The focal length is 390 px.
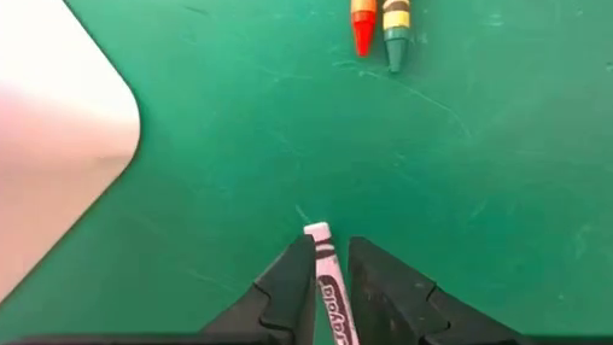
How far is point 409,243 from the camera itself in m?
0.135

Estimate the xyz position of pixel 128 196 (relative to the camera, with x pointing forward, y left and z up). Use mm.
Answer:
(165, 76, -10)

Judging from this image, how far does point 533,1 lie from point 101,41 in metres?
0.164

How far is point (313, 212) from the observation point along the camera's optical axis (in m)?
0.144

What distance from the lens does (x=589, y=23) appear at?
11.9 centimetres

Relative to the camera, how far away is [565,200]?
122mm

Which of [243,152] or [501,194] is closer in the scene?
[501,194]

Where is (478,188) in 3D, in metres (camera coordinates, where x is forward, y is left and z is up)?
(0.129, -0.056, -0.005)

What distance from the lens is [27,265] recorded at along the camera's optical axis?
0.562 feet

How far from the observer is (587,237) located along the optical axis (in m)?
0.121

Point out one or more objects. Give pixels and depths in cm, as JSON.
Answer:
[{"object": "white crayon", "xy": [332, 308], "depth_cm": 14.0}]

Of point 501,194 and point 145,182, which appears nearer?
point 501,194

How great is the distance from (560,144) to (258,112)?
3.96 inches

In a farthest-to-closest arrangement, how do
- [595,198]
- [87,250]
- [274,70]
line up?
[87,250], [274,70], [595,198]

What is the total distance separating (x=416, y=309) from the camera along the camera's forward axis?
65 millimetres

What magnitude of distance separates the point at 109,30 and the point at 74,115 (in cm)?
5.6

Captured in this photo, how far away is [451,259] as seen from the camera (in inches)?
5.17

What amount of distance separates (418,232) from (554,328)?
0.168 feet
